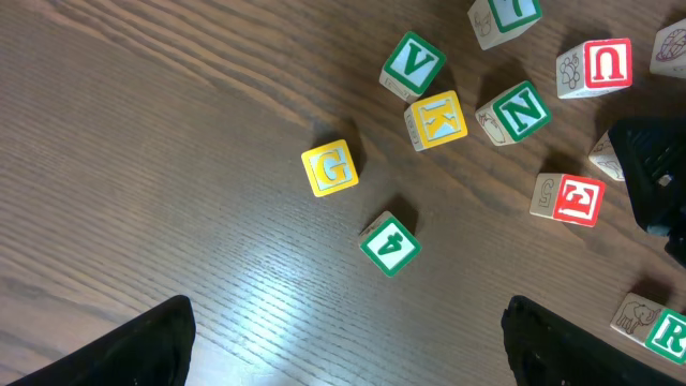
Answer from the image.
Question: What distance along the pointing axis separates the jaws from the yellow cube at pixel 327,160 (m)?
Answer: roughly 0.138 metres

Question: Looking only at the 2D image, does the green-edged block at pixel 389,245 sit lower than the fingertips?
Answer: no

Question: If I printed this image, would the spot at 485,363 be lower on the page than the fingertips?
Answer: yes

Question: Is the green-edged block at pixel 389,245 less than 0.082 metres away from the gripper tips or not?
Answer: no

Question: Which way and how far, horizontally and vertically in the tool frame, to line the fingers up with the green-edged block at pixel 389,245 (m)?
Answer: 0.029 metres to the right, 0.057 metres down

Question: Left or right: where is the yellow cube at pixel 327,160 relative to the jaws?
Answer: left

